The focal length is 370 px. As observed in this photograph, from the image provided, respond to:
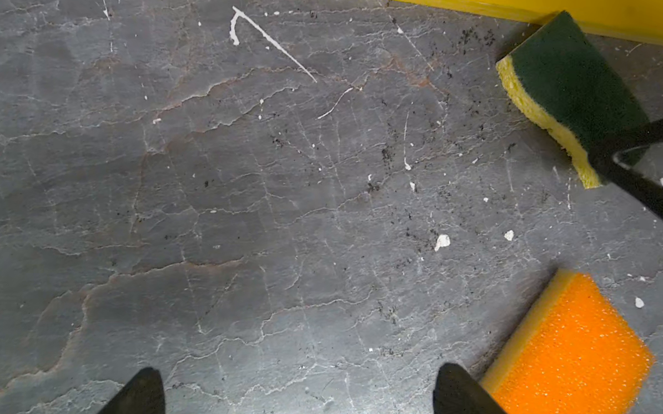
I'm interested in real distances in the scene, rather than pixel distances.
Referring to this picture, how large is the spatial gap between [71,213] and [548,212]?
1.003ft

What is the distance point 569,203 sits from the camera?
0.945 ft

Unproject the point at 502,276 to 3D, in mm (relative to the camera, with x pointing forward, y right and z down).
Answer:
(261, 112, 42)

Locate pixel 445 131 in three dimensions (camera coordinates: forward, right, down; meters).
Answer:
(0.265, 0.078, -0.050)

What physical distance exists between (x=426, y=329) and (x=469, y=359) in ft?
0.107

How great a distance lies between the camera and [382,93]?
254 millimetres

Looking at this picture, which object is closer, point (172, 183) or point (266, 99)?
point (172, 183)

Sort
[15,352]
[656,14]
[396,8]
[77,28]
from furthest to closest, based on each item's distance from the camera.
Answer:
[656,14], [396,8], [77,28], [15,352]

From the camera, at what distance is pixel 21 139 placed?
18.3 cm

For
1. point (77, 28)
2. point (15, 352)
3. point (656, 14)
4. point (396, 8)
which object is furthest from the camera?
point (656, 14)

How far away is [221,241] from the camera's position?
208 mm

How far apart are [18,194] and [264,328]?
14.4 cm

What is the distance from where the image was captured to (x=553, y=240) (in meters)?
0.279

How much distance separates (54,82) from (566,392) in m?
0.337

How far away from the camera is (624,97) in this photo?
289mm

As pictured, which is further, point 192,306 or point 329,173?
point 329,173

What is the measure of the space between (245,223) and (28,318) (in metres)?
0.114

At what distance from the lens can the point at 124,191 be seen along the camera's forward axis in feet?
0.642

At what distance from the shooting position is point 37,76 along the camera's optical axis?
18.9 centimetres

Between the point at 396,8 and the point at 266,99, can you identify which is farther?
the point at 396,8

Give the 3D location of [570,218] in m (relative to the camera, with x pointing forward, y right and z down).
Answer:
(0.286, 0.171, 0.006)

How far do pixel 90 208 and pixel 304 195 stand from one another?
0.119 metres

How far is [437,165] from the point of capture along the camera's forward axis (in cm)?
25.9
